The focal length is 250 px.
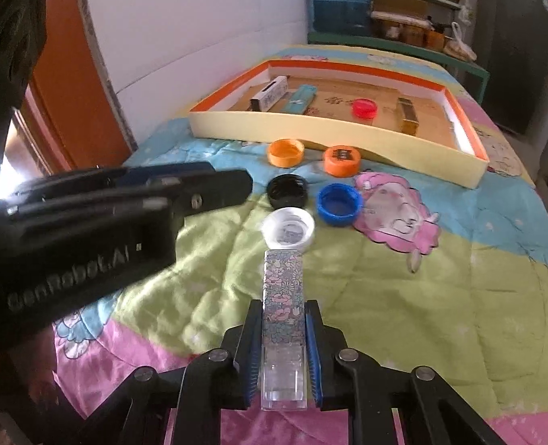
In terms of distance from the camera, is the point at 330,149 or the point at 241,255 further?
the point at 330,149

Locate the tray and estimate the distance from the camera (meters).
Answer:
(330, 128), 0.198 meters

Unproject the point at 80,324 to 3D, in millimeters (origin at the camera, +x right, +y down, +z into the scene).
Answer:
(-143, 69, 129)

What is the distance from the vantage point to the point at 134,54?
23.1cm

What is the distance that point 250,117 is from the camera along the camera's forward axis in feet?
0.71

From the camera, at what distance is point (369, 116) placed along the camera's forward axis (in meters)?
0.25

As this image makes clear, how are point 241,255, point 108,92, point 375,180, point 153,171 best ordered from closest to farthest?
point 153,171, point 241,255, point 375,180, point 108,92

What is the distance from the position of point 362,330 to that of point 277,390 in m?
0.06

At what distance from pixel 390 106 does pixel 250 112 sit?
18.6 cm

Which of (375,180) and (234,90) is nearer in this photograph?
(375,180)

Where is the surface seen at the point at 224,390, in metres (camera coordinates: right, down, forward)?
(-0.016, 0.051, 0.063)

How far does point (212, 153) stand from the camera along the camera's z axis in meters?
0.23

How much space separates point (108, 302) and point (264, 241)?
0.12 m

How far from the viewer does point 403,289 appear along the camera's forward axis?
126 mm

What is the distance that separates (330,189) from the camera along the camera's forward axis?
0.17 meters

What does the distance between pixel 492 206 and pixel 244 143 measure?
0.25m

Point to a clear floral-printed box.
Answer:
(283, 289)

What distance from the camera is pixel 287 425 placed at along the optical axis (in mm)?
88

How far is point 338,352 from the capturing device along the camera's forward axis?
0.07m
